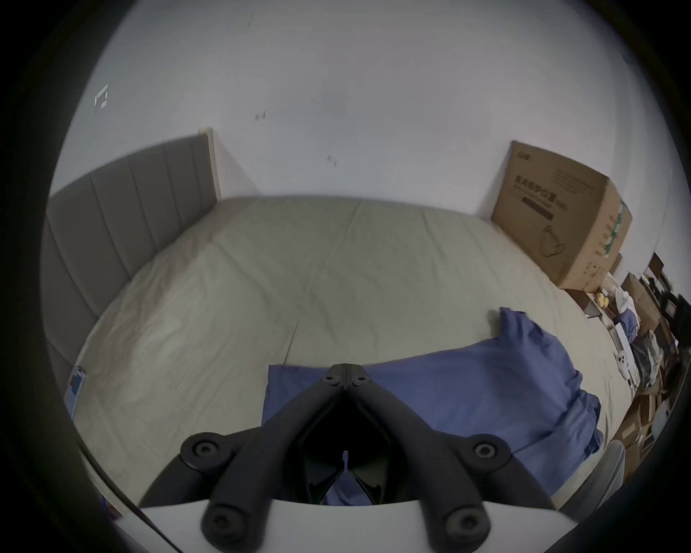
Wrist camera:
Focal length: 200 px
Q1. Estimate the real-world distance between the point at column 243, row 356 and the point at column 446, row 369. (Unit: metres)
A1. 0.331m

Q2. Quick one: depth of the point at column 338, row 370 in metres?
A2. 0.100m

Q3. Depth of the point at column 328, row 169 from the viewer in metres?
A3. 0.853m

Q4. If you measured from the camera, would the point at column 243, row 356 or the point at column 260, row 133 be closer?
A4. the point at column 243, row 356

